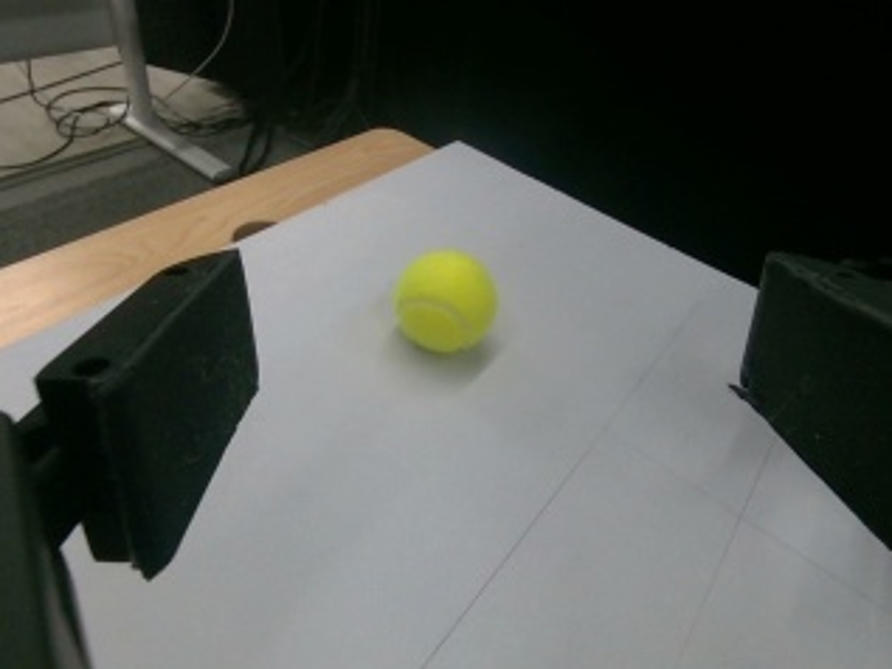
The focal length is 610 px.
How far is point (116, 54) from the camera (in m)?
2.29
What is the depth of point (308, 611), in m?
0.28
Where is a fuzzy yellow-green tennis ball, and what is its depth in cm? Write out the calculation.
Pixel: (446, 296)
Opposite edges: (395, 302), (496, 302)
Size in pixels = 496 - 395 = 101 px
Actual size ≈ 6.4 cm
Depth = focal length · actual size / size in pixels = 610 · 6.4 / 101 = 38.7 cm
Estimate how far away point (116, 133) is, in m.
1.88
